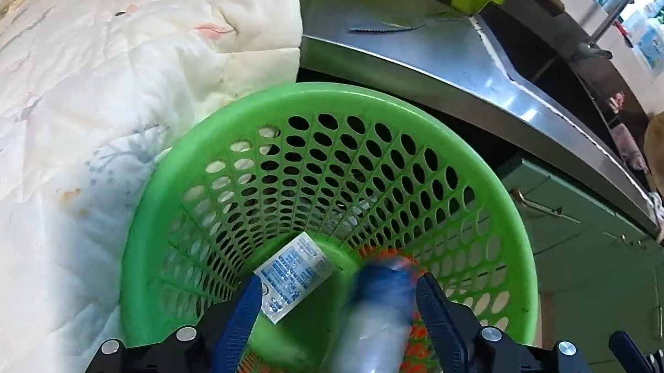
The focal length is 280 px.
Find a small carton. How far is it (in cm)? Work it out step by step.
Pixel: (291, 276)
Opposite edges: (271, 256), (306, 297)
Span in pixels = √((306 − 271)² + (297 − 256)²) = 54 px
Real span ≈ 6.5 cm
Distance from the camera = focal length × real span / span in pixels = 280 × 6.5 / 54 = 33.7 cm
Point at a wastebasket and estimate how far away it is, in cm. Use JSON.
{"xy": [496, 202], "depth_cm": 20.1}
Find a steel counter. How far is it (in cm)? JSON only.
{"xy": [428, 51], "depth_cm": 21.2}
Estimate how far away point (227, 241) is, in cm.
25.3
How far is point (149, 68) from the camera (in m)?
0.110
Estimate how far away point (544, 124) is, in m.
0.234
